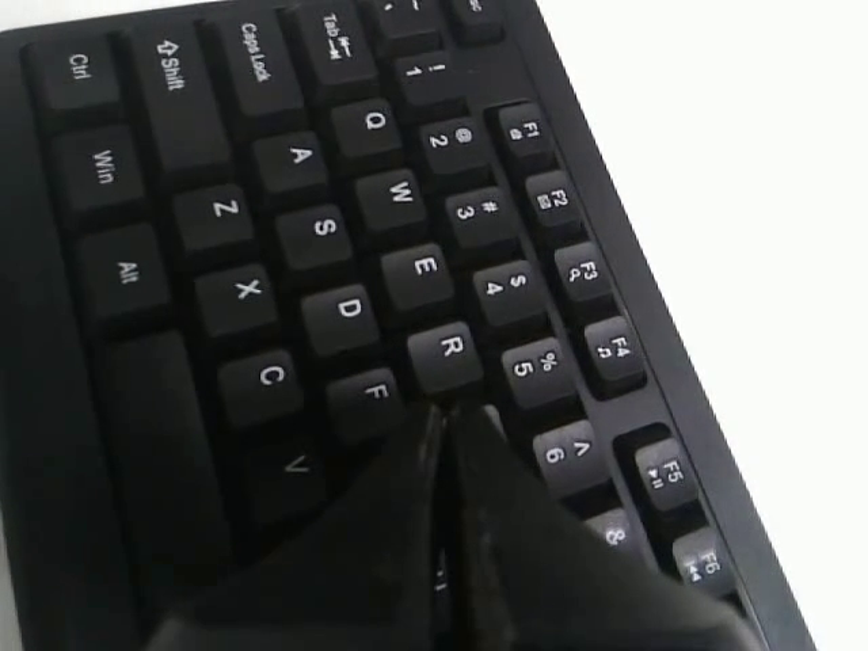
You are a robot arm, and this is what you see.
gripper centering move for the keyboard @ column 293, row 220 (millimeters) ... left 32, up 38
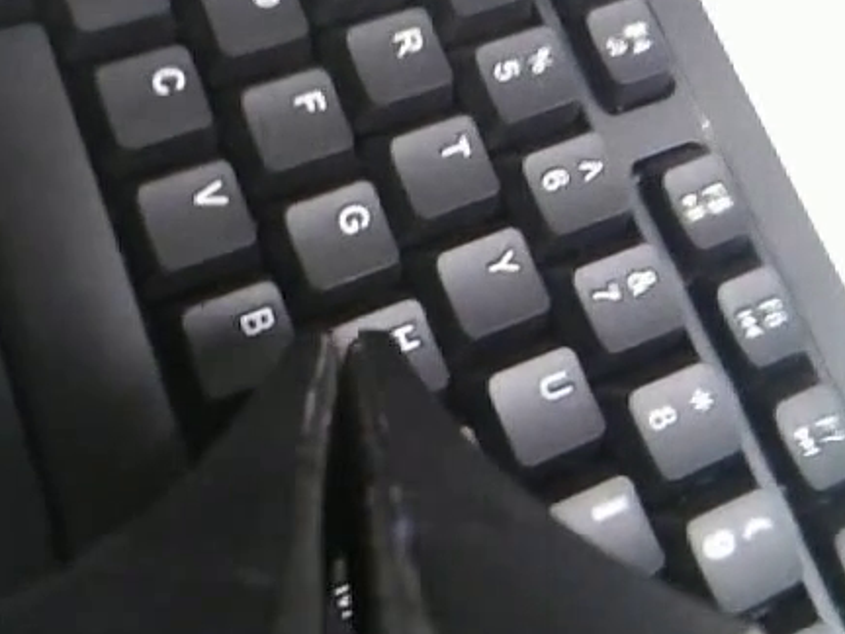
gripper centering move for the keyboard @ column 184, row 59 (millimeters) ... left 22, up 40
